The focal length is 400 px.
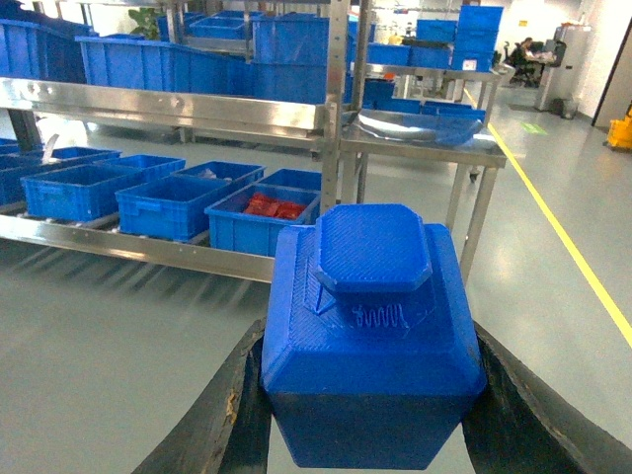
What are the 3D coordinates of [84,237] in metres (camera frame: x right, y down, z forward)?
(-0.942, -0.032, 1.557)

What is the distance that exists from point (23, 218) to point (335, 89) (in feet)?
4.415

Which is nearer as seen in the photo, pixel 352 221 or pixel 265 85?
pixel 352 221

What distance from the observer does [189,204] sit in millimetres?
1505

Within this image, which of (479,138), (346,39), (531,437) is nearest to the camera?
(531,437)

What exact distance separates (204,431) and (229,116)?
124.7 centimetres

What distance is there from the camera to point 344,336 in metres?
0.075

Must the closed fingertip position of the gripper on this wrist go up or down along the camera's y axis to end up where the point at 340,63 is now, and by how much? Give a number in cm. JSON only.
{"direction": "up", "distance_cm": 56.8}

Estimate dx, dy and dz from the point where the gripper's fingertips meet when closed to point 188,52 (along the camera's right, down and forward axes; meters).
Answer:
(-0.466, -0.670, 1.230)

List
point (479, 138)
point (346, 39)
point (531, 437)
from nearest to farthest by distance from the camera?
point (531, 437)
point (346, 39)
point (479, 138)

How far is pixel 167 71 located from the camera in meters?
1.256

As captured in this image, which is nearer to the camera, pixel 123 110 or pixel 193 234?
pixel 123 110

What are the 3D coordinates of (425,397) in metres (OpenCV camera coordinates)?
(0.019, 0.029, 0.076)

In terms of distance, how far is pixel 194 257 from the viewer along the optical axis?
149.2cm

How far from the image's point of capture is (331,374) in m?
0.074

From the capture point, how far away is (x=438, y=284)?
0.084 meters

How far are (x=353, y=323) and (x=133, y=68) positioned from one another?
4.822ft

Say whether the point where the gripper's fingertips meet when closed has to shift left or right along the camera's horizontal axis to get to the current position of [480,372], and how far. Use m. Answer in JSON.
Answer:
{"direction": "right", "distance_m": 0.020}

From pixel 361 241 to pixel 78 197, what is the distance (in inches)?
72.38

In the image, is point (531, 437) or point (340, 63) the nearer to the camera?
point (531, 437)

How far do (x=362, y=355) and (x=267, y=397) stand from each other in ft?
0.060

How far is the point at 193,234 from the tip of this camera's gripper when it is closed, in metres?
1.560

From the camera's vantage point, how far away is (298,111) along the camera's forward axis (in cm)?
115.9

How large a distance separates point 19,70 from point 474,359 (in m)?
1.709

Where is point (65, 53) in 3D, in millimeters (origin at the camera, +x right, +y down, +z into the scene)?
(-905, -672, 1389)

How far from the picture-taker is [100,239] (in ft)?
5.071

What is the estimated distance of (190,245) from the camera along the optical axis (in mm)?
1479
